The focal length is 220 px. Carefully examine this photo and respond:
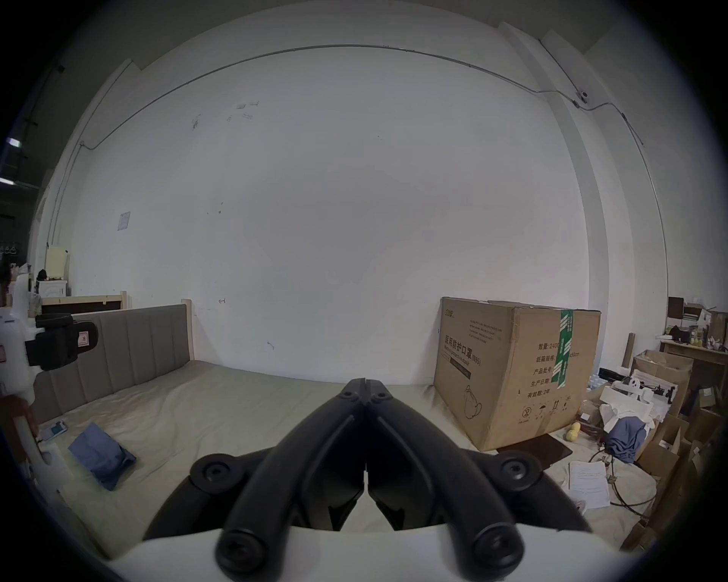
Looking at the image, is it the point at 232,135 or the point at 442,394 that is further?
the point at 232,135

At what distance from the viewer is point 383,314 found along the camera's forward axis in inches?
44.20

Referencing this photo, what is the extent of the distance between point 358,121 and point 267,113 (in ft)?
2.201

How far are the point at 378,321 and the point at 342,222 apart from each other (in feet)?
1.836

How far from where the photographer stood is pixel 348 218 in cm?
110.9

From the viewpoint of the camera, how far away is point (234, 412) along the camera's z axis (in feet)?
2.134

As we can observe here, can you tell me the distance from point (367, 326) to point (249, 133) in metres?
1.489

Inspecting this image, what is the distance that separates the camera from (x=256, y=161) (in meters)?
1.086

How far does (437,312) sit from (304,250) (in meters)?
0.792

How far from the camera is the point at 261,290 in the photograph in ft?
3.630

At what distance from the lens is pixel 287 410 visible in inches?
29.72

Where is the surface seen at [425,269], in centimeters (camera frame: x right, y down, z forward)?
(33.4, -11.7, 112.0)

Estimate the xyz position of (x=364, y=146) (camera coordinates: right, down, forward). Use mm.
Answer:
(6, -864, 1101)

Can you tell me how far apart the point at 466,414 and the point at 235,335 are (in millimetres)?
1241

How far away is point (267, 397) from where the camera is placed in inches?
32.84

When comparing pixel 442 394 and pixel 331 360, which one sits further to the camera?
pixel 331 360

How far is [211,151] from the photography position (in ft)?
3.511

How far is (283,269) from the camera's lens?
110.7 centimetres

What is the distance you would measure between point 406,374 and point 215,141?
2.027 metres

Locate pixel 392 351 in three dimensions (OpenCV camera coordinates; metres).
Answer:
(0.154, 0.321, 1.126)

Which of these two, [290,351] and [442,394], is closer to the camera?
[442,394]
